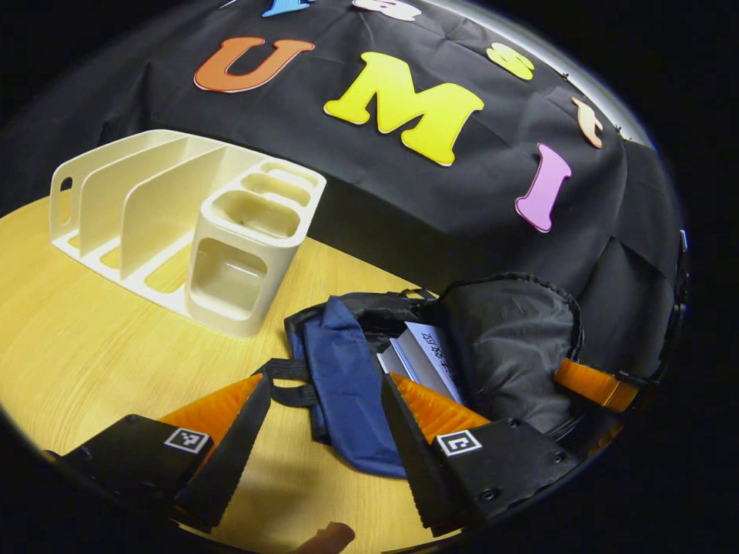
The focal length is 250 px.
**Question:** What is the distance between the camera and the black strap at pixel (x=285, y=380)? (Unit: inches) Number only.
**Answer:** 9

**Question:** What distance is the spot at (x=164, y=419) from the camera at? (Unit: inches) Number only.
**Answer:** 2

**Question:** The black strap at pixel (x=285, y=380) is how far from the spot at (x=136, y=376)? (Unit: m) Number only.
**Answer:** 0.15

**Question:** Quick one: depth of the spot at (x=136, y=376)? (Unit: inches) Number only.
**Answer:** 5

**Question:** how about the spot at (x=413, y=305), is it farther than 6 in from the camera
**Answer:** yes

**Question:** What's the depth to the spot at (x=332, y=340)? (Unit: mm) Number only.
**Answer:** 270

